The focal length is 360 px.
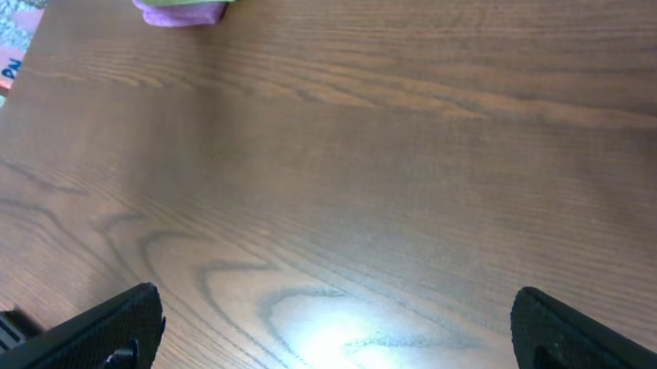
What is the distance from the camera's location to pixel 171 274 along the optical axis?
42.9 centimetres

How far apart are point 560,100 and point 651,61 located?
2.49 inches

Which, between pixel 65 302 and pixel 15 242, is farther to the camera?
pixel 15 242

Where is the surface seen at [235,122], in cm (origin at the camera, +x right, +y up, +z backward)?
(-11.2, 7.6, -44.1)

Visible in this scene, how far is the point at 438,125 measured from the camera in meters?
0.33

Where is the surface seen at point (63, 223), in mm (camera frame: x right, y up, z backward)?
(-410, -60, -558)

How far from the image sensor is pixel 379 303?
12.26 inches

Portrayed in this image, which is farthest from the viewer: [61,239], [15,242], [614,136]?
[15,242]

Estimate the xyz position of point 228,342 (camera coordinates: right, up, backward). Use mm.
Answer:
(-103, -162, -371)

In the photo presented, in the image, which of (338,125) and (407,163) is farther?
(338,125)

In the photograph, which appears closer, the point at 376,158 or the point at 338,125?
the point at 376,158

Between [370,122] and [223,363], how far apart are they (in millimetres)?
286

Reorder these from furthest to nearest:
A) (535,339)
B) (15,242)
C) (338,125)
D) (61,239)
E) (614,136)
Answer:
(15,242)
(61,239)
(338,125)
(614,136)
(535,339)

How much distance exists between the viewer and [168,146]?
486 millimetres

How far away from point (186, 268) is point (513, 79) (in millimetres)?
389

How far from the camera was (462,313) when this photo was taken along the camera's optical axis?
28.0 centimetres

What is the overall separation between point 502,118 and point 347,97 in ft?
0.50

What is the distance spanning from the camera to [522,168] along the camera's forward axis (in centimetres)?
28.5

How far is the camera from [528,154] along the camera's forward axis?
285 millimetres

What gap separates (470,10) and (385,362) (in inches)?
12.82

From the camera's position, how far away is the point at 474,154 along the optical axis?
0.30m

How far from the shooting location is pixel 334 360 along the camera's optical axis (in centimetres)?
31.7

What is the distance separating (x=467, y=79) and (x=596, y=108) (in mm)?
101
